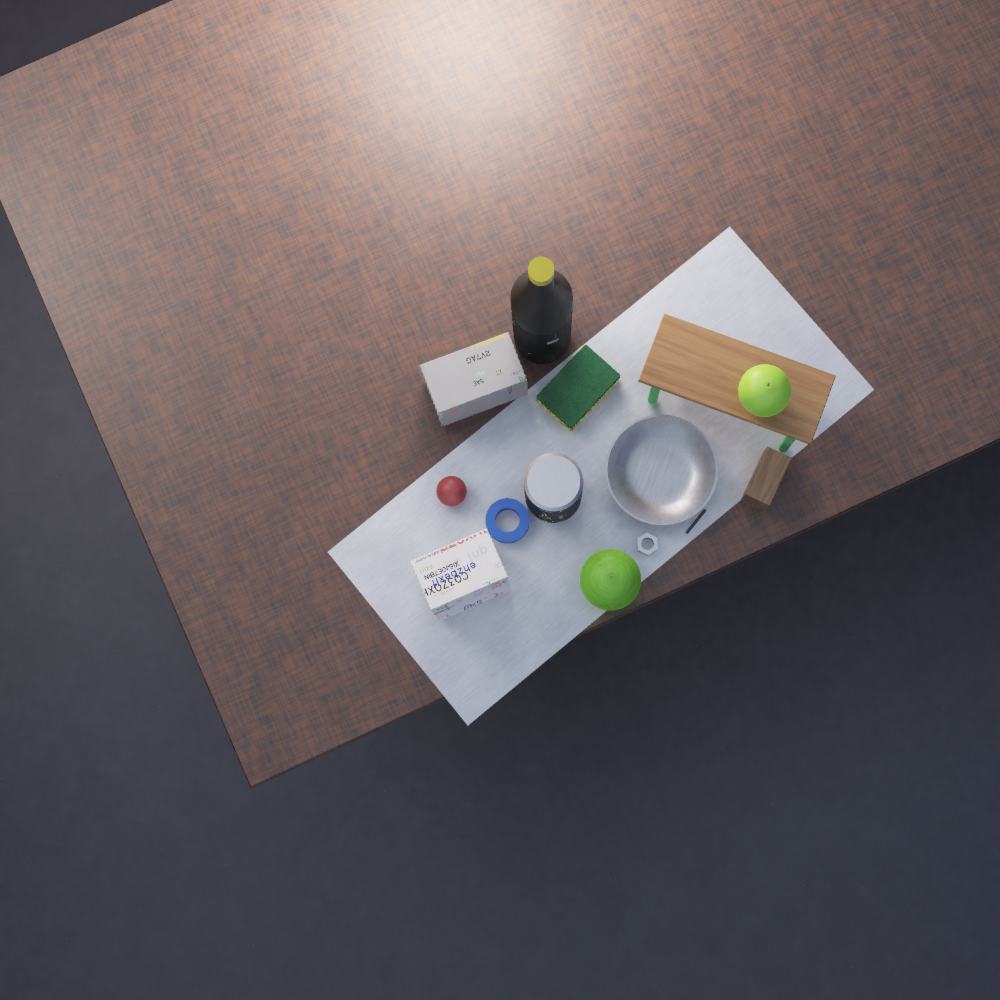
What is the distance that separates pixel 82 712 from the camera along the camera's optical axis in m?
3.014

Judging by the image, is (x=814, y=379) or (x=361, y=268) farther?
(x=361, y=268)

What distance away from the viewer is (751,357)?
2003mm

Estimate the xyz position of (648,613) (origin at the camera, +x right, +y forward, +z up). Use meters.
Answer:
(0.279, 3.010, -0.213)

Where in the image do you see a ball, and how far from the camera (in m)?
(451, 491), 2.064 m

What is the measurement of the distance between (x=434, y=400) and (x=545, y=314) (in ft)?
0.667

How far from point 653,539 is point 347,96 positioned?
2.421 feet

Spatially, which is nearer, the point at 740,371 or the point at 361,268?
the point at 740,371

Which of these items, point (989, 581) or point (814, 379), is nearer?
point (814, 379)

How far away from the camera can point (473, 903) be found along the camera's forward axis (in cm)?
293.7

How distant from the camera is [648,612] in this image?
3010 millimetres

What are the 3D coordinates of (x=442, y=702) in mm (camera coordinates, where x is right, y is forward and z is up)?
(-107, 2996, -378)

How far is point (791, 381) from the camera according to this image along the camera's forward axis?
6.552 feet

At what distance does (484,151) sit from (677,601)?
44.28 inches

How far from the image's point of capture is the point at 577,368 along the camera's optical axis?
2099mm

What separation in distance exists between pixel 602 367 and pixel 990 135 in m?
0.617

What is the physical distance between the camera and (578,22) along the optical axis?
220.1 cm

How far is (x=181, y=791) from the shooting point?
298.5 cm

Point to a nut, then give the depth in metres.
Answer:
[652,539], 2.072 metres
